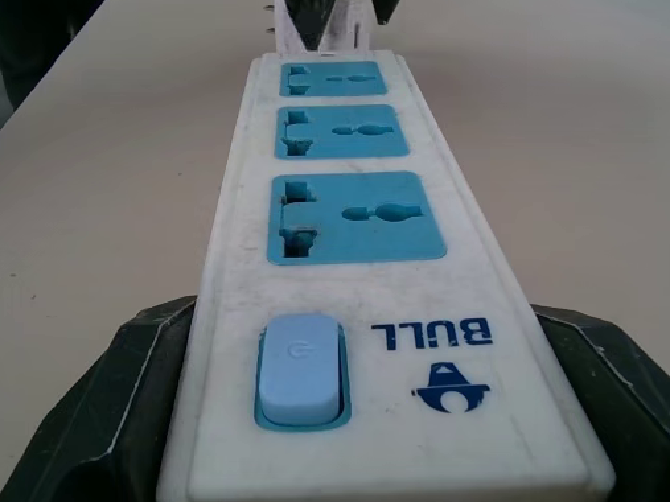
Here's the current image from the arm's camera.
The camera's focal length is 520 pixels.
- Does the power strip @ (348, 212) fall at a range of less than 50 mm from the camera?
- no
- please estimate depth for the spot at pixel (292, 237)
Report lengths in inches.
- 3.8 in
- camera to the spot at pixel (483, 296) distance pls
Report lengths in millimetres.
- 81 mm
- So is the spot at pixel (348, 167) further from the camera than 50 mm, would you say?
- yes
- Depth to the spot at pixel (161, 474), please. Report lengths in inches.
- 2.4 in
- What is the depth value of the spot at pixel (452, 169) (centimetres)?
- 11.8 cm
